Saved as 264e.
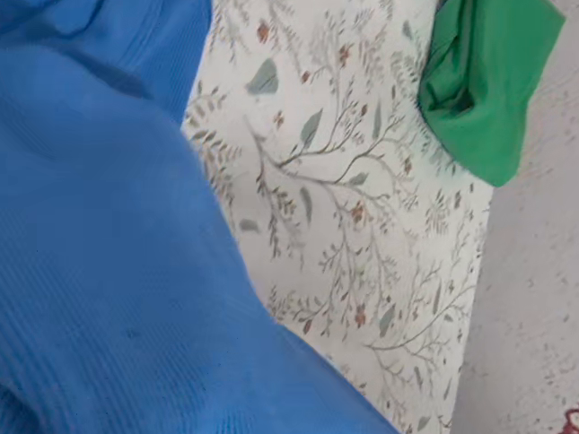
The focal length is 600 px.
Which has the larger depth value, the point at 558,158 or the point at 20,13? point at 558,158
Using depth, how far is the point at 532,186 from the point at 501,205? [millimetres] 35
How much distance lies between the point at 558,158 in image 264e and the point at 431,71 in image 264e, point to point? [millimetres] 325
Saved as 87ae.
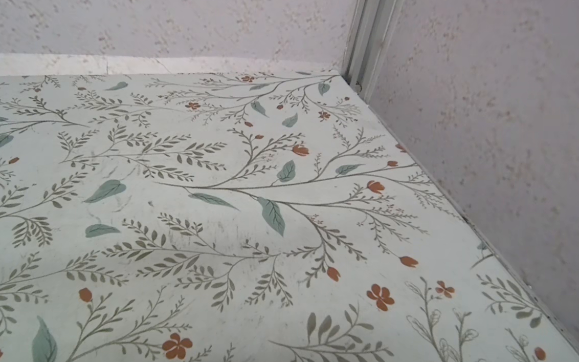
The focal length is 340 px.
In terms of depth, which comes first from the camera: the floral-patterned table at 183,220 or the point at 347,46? floral-patterned table at 183,220
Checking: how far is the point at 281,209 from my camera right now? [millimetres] 267
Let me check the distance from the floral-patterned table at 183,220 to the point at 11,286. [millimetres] 110
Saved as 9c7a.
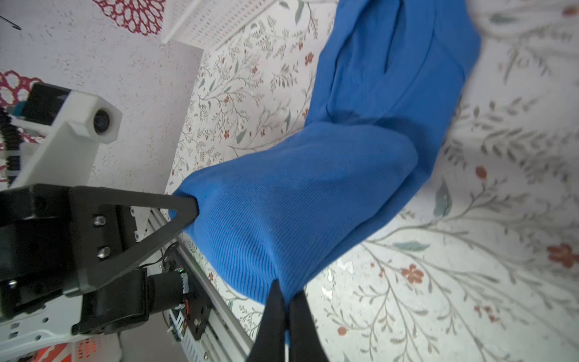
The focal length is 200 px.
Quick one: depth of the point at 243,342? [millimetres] 293
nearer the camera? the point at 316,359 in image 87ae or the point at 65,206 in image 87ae point at 316,359 in image 87ae
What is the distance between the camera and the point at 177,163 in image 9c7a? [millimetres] 548
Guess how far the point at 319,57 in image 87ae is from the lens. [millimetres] 512
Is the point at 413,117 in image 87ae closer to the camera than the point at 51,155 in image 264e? No
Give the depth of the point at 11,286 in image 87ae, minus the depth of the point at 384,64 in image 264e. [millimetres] -302
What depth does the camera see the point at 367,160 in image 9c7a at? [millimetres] 154
